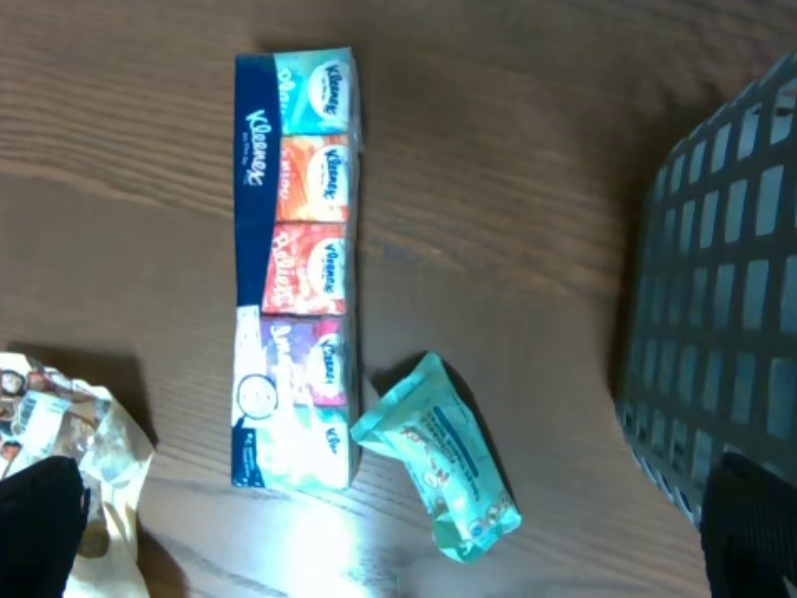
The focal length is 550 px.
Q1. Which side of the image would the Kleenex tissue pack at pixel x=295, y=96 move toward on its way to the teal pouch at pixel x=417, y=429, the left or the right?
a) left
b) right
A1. b

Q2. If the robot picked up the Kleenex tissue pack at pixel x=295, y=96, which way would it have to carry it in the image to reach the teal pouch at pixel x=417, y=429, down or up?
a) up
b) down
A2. b

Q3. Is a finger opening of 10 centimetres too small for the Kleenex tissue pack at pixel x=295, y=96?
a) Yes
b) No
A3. b

